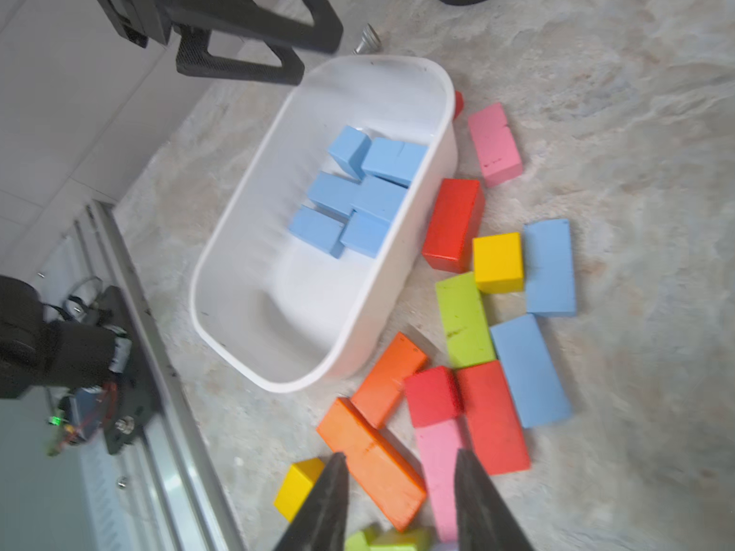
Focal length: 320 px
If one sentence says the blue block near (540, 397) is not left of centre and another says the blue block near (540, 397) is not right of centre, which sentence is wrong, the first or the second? the second
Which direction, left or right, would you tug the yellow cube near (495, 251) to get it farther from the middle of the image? right
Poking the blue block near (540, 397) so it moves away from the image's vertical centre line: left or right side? left
